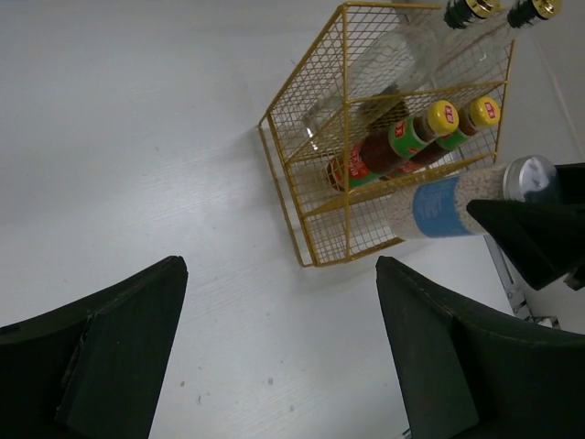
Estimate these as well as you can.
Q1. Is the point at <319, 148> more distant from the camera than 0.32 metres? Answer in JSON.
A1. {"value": true}

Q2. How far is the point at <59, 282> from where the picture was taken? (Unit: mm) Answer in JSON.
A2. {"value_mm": 382}

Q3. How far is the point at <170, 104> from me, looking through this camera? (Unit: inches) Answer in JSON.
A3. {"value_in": 18.5}

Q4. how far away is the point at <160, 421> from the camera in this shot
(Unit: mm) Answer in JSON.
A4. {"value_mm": 395}

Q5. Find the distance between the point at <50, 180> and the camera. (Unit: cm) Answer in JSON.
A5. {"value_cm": 39.8}

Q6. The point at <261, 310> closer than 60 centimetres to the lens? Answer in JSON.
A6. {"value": true}

